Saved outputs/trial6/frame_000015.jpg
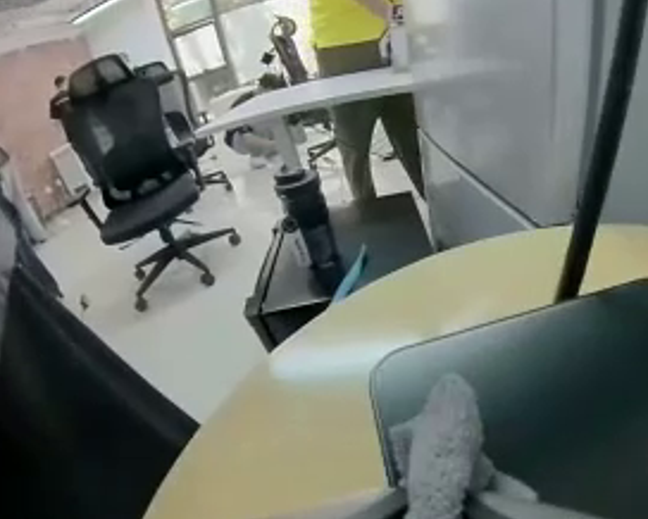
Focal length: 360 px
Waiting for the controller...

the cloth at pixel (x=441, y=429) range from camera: 0.10m.
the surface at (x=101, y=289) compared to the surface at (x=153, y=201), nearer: The surface at (x=153, y=201).
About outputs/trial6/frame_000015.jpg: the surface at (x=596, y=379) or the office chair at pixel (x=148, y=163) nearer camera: The surface at (x=596, y=379).
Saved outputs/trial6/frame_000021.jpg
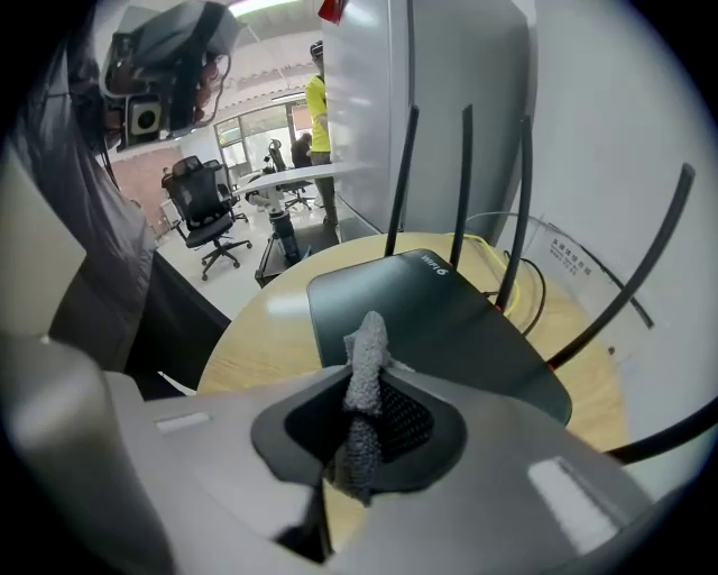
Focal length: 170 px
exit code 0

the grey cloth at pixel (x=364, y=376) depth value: 0.09m.
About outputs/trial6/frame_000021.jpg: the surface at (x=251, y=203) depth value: 2.70m.
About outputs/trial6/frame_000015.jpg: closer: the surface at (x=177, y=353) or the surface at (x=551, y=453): The surface at (x=551, y=453).
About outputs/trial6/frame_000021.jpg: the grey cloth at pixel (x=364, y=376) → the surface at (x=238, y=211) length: 3.84m.
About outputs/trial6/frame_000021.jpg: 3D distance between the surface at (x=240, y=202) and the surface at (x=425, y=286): 4.00m.
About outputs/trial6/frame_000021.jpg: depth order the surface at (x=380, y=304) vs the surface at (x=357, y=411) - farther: The surface at (x=380, y=304).
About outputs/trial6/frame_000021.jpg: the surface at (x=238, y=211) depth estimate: 2.73m.
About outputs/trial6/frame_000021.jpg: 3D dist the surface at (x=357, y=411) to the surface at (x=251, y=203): 3.67m.
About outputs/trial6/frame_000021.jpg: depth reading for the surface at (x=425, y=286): 0.17m.
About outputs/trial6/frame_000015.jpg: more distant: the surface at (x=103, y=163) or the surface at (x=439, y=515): The surface at (x=103, y=163).
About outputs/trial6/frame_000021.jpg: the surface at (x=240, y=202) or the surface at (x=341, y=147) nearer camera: The surface at (x=341, y=147).
